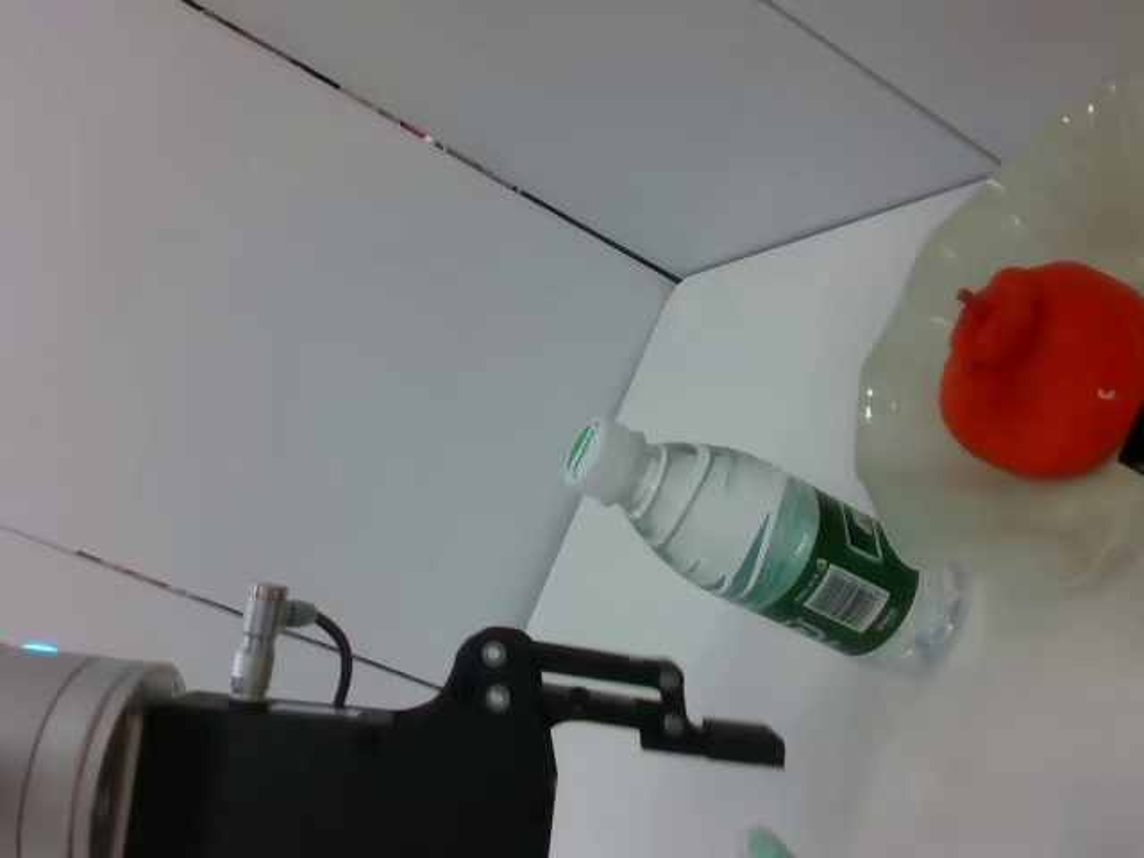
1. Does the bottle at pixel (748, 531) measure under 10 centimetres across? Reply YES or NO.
YES
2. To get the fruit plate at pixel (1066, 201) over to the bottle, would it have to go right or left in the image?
left
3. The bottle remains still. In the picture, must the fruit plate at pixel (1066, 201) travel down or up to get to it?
down
